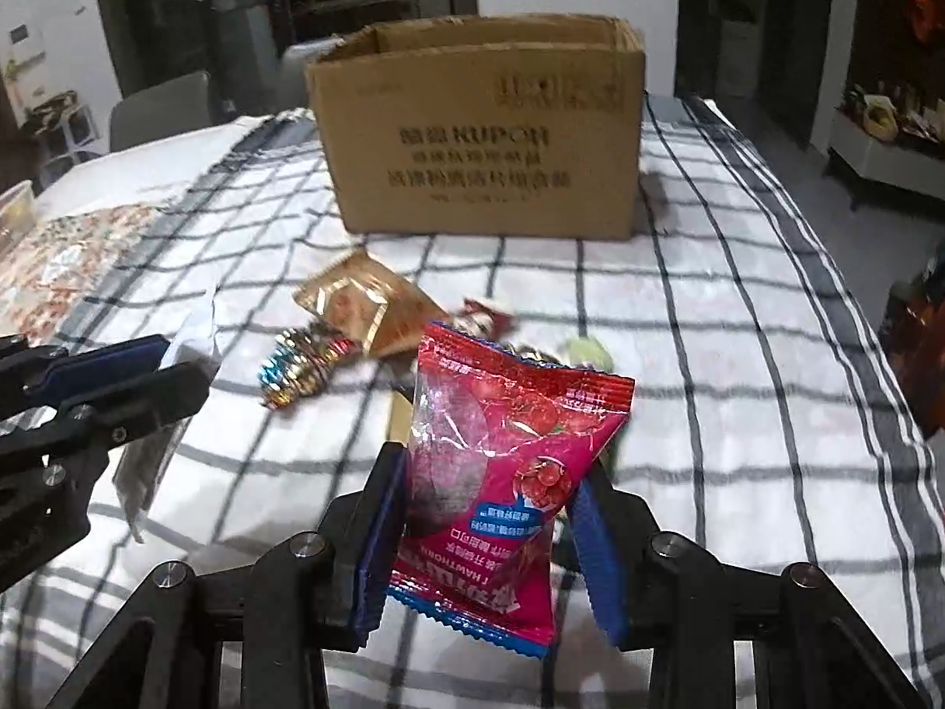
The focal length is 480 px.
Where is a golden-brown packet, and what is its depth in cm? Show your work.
Position in the image: (382, 311)
Endpoints: (345, 336), (393, 271)
Size in pixels = √((393 - 345)² + (336 - 271)²) = 81 px
Actual size ≈ 4.8 cm
Depth = focal length · actual size / size in pixels = 480 · 4.8 / 81 = 28.4 cm
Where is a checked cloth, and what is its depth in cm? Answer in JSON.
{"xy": [771, 441], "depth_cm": 21.9}
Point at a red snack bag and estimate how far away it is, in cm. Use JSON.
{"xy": [507, 434], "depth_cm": 10.9}
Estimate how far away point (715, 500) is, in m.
0.201
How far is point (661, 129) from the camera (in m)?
0.537
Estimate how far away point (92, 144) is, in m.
1.539
